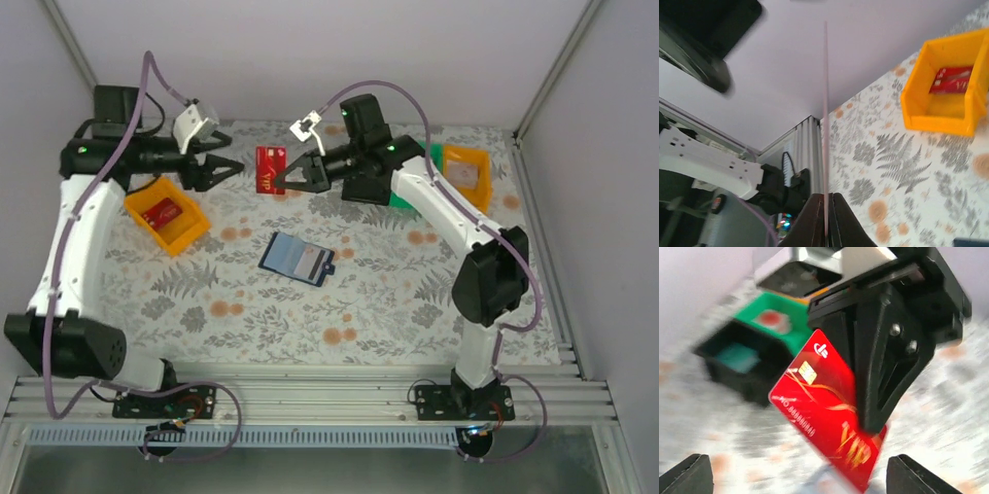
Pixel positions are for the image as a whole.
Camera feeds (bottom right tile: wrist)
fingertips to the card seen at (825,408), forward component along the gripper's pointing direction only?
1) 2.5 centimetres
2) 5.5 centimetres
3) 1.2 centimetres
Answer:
2
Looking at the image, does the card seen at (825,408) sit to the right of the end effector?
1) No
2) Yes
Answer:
2
